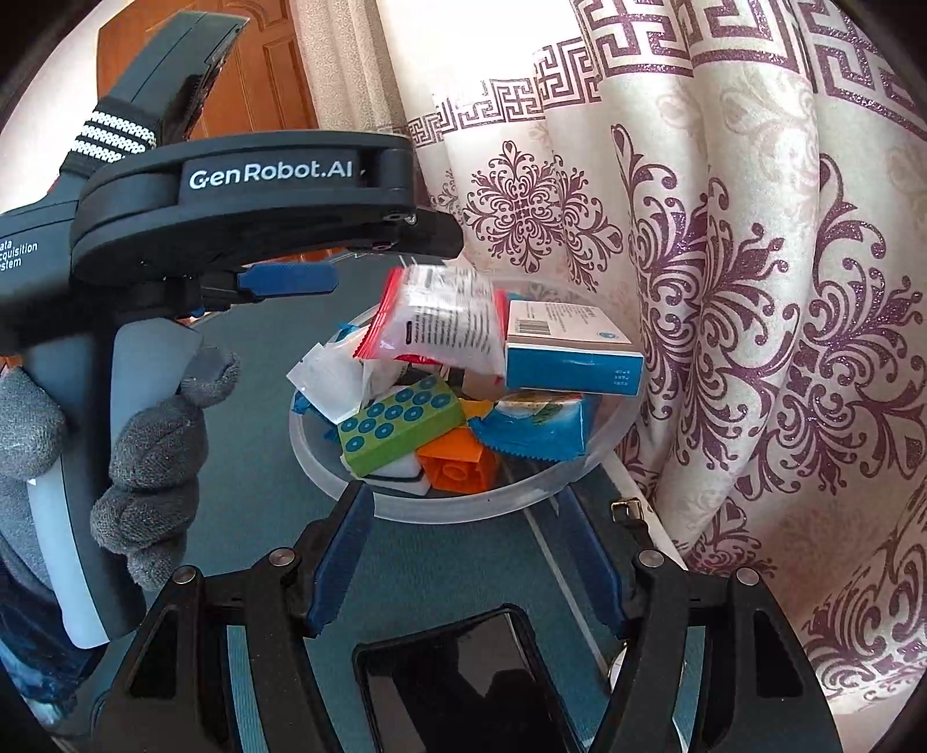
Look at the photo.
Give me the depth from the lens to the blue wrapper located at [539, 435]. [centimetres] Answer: 14.4 centimetres.
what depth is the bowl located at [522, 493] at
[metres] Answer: 0.136 metres.
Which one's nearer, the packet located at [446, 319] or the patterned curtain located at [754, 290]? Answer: The patterned curtain.
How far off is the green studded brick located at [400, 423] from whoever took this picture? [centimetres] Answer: 16.3 centimetres.
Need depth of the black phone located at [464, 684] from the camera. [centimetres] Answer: 10.3 centimetres.
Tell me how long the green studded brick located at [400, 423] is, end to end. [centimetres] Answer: 6.0 centimetres.
